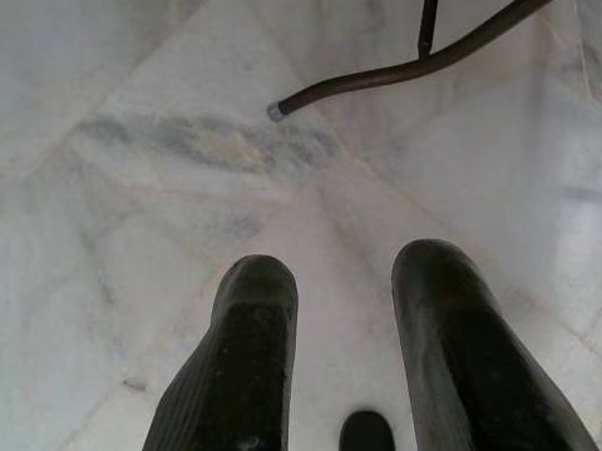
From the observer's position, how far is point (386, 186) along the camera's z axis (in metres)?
0.698

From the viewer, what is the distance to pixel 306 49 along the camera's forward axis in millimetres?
766

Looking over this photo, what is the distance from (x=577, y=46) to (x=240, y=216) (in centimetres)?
54.7

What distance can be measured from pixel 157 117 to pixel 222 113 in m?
0.097

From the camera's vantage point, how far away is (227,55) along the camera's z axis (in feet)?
2.539

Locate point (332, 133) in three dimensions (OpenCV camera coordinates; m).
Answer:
(0.046, -0.129, 0.724)

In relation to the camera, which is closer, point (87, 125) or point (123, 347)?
point (123, 347)

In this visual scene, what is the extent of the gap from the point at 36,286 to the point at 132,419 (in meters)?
0.226

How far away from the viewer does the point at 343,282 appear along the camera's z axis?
2.188 feet

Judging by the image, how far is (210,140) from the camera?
2.412 ft

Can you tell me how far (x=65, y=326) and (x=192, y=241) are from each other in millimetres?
202

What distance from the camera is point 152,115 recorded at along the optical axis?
755 mm

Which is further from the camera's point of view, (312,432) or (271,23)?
(271,23)

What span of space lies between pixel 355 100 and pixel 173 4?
33.5 centimetres

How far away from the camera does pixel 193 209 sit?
0.709 metres

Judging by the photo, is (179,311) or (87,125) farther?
(87,125)

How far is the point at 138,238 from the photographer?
2.309 feet

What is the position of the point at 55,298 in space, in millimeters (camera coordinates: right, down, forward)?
(-331, 100, 689)

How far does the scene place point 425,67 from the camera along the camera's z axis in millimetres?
580

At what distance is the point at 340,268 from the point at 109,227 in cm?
32.5

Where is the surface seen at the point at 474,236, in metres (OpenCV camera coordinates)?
(0.232, 0.015, 0.673)
